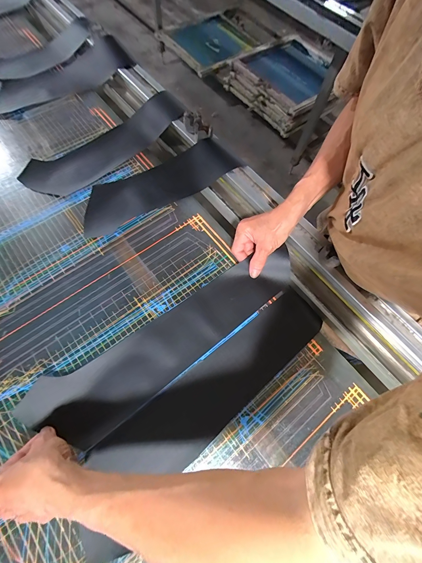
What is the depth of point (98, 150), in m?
0.530
